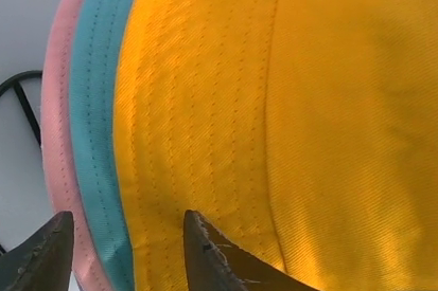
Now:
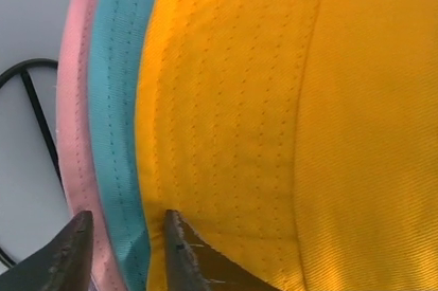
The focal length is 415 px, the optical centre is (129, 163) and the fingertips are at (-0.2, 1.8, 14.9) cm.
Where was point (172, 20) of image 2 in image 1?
[143, 41]
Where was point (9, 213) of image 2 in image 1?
[8, 214]
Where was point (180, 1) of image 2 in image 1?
[150, 25]
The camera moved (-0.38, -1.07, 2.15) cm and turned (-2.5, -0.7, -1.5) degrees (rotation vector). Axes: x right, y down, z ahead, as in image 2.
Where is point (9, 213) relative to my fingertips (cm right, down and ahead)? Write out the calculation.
In image 1: (8, 214)
Lens distortion: small
Corrected for the turn = (8, 214) rotated by (2.5, 0.7, 1.5) degrees = (13, 192)
Parallax in y = 192 - 213 = -21 px
Pixels from centre = 192 - 163 = 29 px
Depth = (focal length · move down - pixels from centre · move ahead) / parallax = (415 · (-1.07) - 29 · 2.15) / (-21) = (-444.05 - 62.35) / (-21) = -506.4 / (-21) = 24.1 cm
Right of the camera = (x - centre x) · depth / focal length = (9 - 129) · 24.1 / 415 = -7.0 cm
Down from the camera = (y - centre y) · depth / focal length = (213 - 163) · 24.1 / 415 = 2.9 cm
Offset = (right, down, depth) - fingertips = (-7.0, 2.9, 24.1) - (-0.2, 1.8, 14.9) = (-6.8, 1.1, 9.2) cm
Between the fingers? no
